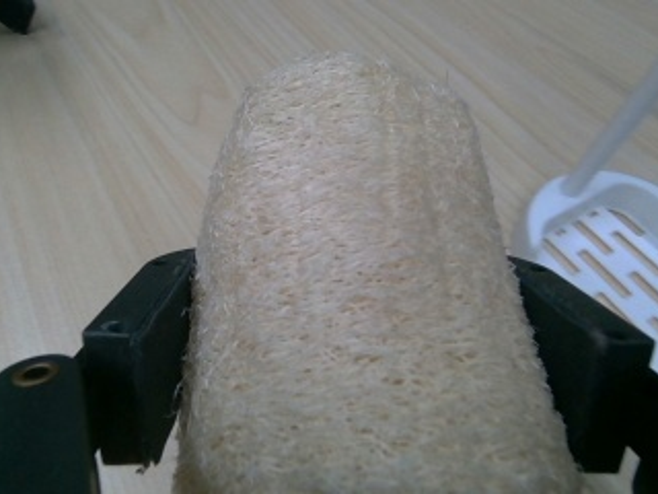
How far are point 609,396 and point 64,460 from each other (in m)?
0.072

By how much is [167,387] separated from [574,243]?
164 mm

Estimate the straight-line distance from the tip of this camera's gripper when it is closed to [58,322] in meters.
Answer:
0.107

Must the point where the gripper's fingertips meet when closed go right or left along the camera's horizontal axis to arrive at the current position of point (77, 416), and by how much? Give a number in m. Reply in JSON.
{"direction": "left", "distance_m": 0.032}

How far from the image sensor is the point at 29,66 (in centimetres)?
22.7

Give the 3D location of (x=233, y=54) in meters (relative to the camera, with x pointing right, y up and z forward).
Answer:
(-0.052, 0.103, 0.236)

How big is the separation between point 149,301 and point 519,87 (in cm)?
22.1

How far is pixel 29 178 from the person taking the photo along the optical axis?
0.614 feet

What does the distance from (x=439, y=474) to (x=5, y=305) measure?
0.558 feet

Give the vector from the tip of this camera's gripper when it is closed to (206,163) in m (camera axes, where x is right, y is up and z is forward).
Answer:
(-0.055, 0.043, 0.081)

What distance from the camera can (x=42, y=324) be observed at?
152 mm

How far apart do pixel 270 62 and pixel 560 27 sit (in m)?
0.164

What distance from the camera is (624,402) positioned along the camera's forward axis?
68mm

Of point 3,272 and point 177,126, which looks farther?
point 177,126

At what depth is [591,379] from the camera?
67 millimetres

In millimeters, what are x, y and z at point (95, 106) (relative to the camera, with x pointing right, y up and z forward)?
(-115, 70, 212)

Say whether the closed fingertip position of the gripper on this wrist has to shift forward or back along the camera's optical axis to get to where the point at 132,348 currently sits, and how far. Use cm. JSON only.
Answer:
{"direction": "back", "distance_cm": 5.2}

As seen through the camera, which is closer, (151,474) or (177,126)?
(151,474)

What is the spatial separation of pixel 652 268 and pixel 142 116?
0.224 meters

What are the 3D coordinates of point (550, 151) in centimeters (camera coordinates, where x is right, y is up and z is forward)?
(9.9, 4.3, 20.7)

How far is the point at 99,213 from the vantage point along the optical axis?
178mm

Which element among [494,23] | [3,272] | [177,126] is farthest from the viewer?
[494,23]

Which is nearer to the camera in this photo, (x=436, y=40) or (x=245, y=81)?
(x=245, y=81)

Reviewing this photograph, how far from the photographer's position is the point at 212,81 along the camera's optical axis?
0.734 feet

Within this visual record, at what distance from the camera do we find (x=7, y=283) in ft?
0.524

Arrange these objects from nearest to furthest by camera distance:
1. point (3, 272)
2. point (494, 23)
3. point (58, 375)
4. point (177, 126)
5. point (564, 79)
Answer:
point (58, 375), point (3, 272), point (177, 126), point (564, 79), point (494, 23)

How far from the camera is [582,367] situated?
69mm
